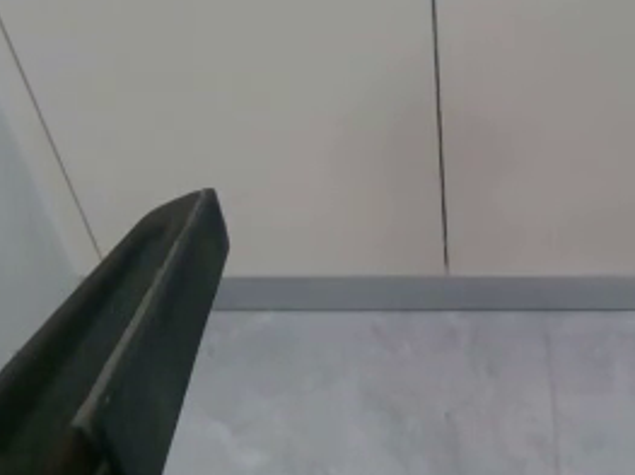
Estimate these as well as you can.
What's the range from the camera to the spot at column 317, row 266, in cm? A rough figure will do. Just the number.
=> 93
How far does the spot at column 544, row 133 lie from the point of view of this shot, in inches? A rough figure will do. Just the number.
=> 30
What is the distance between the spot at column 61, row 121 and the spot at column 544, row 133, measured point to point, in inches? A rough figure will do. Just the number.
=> 19
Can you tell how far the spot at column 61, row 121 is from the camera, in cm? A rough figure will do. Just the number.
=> 84
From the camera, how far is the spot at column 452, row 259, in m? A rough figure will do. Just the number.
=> 0.90
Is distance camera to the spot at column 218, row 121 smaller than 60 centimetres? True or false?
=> False
